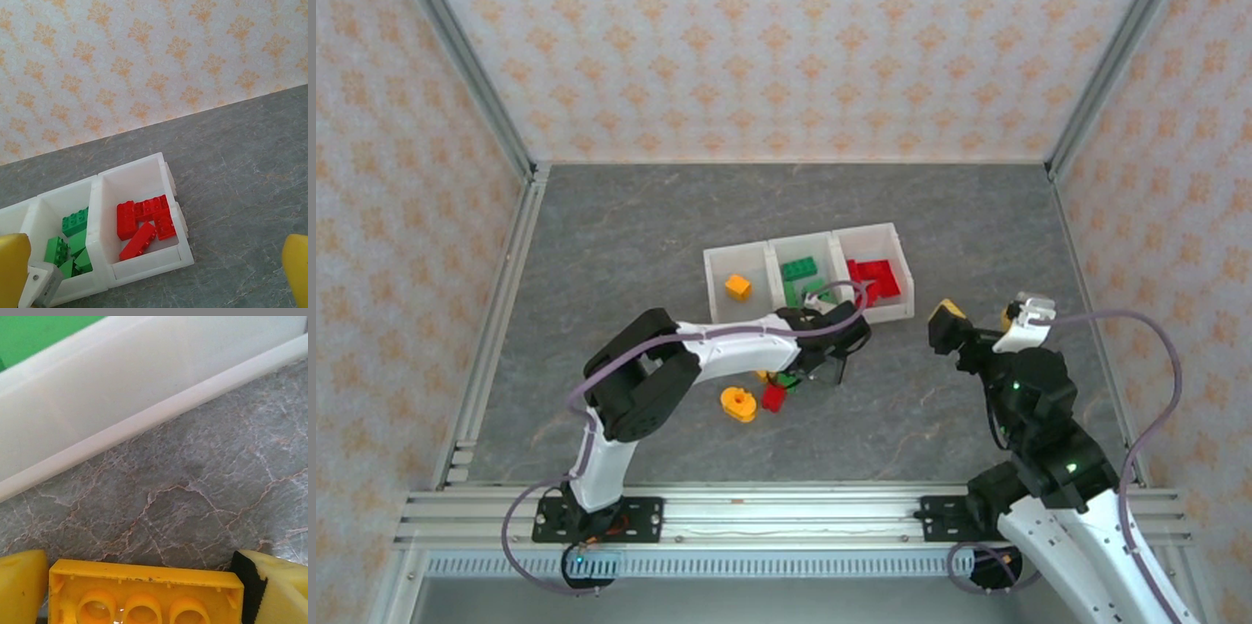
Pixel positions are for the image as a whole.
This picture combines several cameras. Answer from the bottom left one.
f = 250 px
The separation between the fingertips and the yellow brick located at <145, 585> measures 0.6in.
